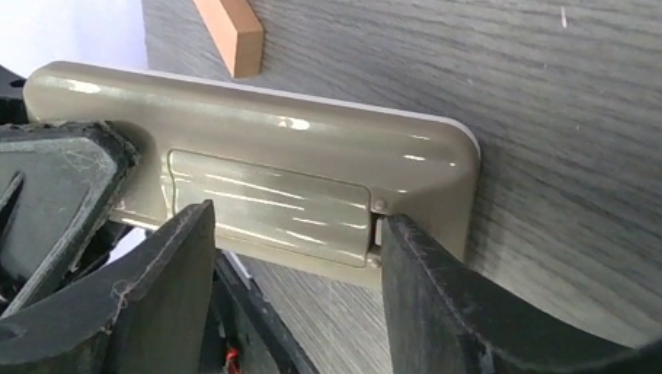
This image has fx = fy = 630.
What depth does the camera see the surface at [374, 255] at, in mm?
157
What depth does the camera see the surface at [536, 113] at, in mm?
136
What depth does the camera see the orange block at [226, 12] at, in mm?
277
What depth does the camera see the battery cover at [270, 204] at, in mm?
162
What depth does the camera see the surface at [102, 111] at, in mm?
171
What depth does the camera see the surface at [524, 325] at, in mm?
83
